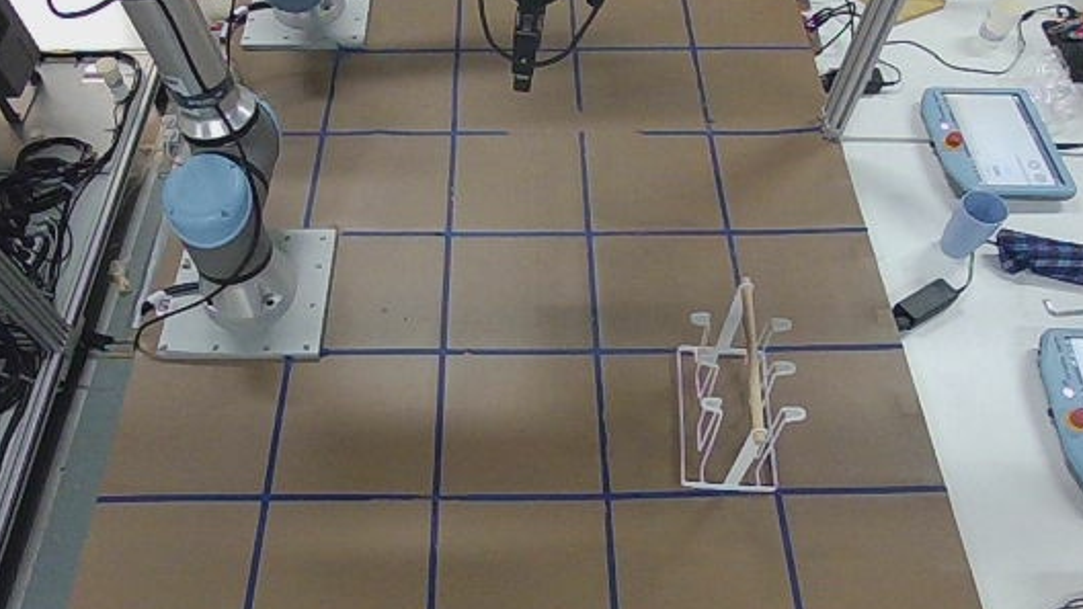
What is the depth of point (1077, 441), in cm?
114.3
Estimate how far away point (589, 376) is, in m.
1.155
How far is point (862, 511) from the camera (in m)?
1.044
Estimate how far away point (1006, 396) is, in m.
1.221
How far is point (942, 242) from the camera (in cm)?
135.7
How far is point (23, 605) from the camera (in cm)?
179.2
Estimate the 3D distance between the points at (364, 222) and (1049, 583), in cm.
118.8
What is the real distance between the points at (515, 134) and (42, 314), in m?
1.319
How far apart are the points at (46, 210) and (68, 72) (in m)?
0.610
